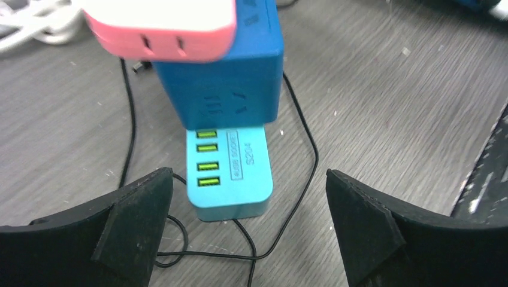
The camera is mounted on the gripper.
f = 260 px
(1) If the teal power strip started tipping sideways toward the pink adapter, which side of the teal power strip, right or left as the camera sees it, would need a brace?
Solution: left
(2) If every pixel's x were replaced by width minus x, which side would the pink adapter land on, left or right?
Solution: right
